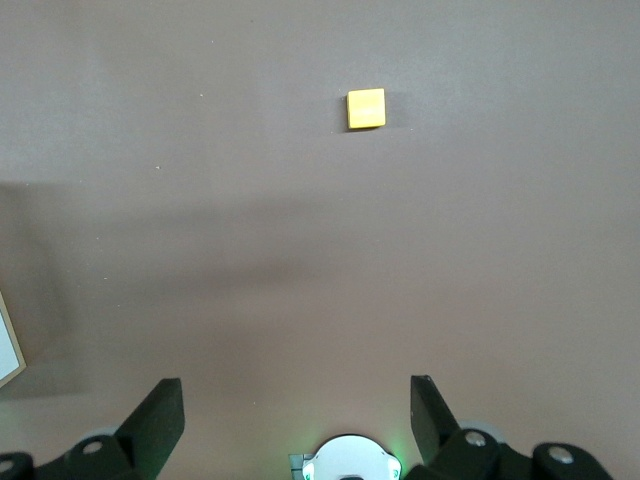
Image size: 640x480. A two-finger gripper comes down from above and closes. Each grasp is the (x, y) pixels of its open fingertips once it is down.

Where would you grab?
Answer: [[341, 110], [390, 108]]

